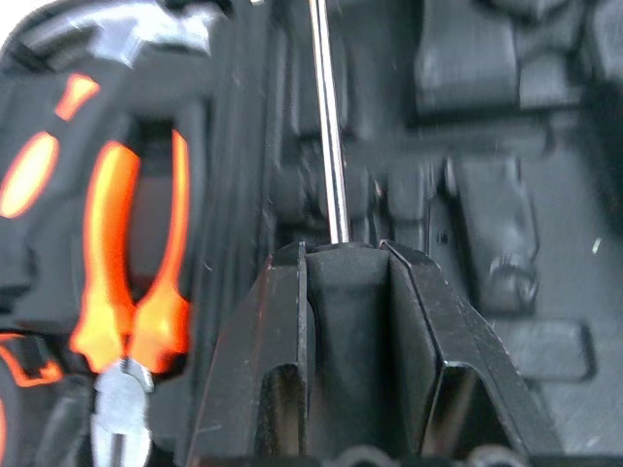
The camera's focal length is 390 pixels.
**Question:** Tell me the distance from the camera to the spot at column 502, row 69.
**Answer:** 0.126 m.

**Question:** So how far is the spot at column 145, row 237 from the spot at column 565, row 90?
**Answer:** 0.150 m.

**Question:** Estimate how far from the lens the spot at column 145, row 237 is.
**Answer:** 0.139 m.

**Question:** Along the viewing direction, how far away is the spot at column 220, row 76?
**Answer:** 0.150 m.

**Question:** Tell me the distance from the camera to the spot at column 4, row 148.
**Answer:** 0.172 m.

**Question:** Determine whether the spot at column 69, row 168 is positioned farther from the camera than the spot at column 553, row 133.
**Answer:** Yes.

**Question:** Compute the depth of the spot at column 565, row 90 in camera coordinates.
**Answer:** 0.121 m.

